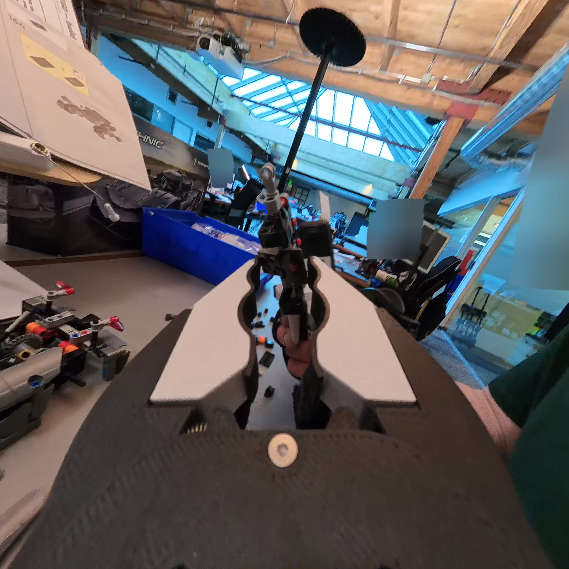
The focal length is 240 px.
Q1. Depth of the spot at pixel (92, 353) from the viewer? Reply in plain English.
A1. 9.9 inches.

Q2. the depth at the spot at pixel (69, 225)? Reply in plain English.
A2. The depth is 15.7 inches.

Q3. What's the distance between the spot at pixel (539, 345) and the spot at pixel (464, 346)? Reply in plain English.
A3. Looks like 36.1 inches.

